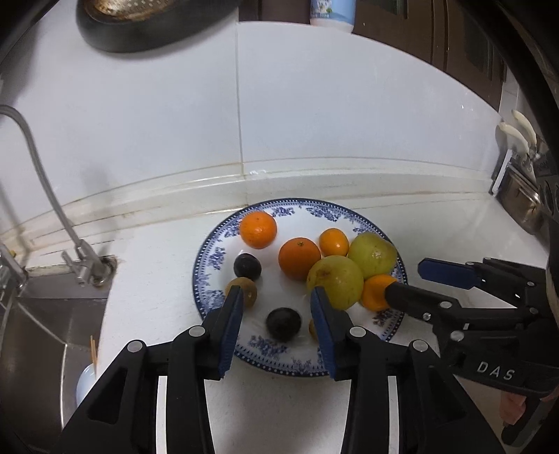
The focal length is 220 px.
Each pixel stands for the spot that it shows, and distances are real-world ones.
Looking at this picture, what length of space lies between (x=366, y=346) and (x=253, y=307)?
5.17 inches

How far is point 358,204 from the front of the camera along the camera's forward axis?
31.1 cm

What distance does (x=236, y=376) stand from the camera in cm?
14.0

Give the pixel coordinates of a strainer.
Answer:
(139,21)

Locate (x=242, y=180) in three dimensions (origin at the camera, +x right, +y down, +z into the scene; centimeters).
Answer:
(-4.4, -7.3, 27.3)

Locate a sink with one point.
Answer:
[38,335]

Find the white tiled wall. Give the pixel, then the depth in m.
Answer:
(314, 122), 0.247 m

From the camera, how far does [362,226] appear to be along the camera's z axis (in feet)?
0.83

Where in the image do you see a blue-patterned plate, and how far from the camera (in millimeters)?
(217, 251), 224 millimeters

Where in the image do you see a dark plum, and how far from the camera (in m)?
[282, 323], 0.151 m

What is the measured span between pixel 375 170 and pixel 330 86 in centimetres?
15.3

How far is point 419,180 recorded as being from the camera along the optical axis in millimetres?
328

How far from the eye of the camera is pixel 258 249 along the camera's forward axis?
0.23 metres

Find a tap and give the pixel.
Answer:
(84, 264)

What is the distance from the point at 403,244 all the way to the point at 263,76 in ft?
0.89

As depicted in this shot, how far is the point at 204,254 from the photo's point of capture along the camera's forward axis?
21.8 centimetres

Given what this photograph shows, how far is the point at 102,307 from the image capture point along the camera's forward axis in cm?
17.7

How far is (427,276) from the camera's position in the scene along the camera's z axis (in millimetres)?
150

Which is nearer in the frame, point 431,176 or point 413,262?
point 413,262

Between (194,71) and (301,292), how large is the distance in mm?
263

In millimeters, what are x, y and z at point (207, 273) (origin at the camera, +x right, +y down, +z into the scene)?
(-68, 36, 202)

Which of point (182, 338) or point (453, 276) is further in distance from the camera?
point (453, 276)
